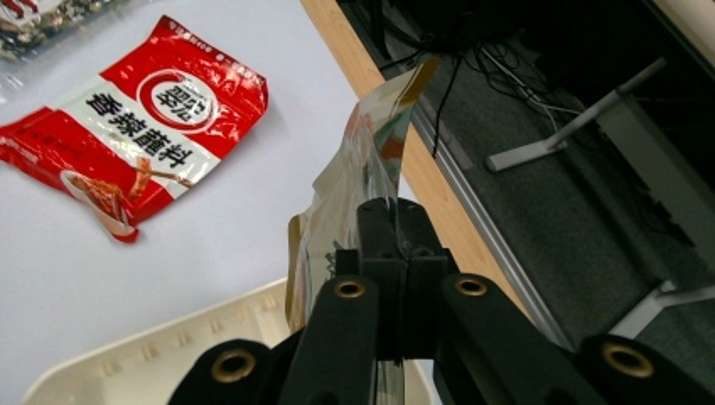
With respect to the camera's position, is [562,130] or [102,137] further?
[562,130]

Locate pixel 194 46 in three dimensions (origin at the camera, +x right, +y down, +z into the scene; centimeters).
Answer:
(-17.8, -17.1, 40.0)

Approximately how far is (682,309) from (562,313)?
629 mm

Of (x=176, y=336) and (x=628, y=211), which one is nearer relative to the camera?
(x=176, y=336)

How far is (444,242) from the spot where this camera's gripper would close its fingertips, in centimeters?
34.7

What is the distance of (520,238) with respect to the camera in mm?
1394

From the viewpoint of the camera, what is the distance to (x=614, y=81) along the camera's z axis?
1.703 meters

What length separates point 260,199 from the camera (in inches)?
14.83

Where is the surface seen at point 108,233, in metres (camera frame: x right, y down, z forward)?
(-0.215, 0.027, 0.316)

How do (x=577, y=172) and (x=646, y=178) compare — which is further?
(x=577, y=172)

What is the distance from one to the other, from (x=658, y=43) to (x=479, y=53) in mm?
1114

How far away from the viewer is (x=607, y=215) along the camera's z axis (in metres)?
1.628

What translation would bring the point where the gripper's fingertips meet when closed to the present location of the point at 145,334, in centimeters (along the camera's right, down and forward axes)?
(-15.5, 8.5, 14.1)

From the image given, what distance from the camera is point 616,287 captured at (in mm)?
1452

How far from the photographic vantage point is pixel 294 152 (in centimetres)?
41.5

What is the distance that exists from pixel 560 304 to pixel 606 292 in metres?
0.255

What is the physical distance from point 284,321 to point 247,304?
41 millimetres

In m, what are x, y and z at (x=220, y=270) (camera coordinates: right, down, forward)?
(-0.125, 0.062, 0.334)

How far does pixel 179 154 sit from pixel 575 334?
1428mm

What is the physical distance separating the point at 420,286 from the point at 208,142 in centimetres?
34.2

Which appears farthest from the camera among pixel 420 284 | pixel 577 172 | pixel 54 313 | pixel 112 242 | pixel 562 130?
pixel 577 172

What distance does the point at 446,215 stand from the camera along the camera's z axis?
467 mm

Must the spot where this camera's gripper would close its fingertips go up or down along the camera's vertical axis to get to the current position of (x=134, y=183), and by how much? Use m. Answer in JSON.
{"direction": "up", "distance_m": 0.024}

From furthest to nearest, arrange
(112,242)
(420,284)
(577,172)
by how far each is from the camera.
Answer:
(577,172) → (112,242) → (420,284)

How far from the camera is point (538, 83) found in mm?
1889

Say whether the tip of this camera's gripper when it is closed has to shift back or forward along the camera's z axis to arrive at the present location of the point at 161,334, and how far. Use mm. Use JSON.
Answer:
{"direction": "forward", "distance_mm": 154}

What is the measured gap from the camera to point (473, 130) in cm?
156.4
